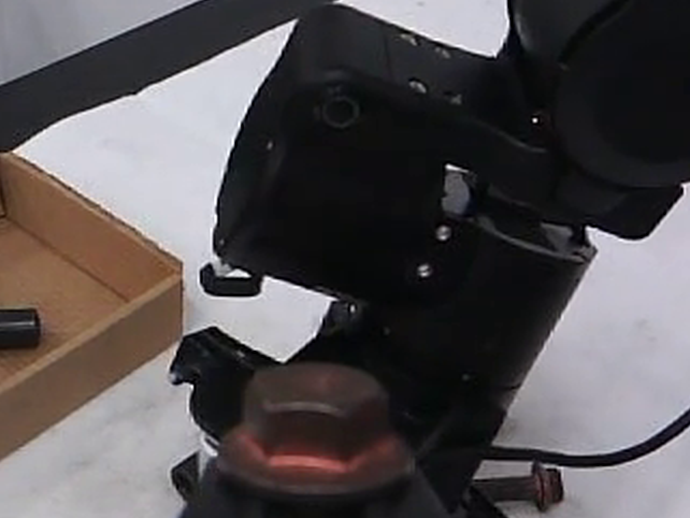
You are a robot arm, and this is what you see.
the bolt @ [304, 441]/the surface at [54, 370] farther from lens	surface at [54, 370]
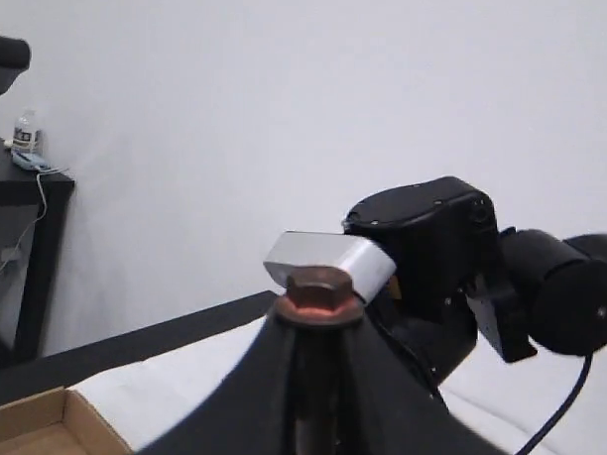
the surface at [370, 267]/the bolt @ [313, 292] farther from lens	surface at [370, 267]
